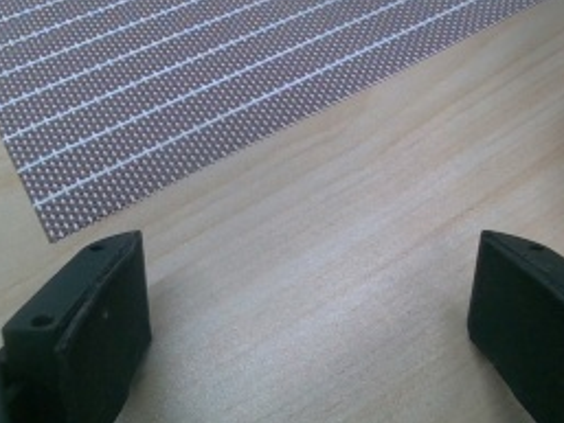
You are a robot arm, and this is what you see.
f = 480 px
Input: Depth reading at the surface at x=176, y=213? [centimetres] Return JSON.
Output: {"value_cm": 11.9}
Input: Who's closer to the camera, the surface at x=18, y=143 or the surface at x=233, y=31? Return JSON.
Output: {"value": "surface at x=18, y=143"}
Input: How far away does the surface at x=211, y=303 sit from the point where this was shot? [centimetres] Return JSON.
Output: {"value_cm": 10.7}
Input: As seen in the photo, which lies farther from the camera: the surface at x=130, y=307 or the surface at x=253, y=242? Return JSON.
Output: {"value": "surface at x=253, y=242"}
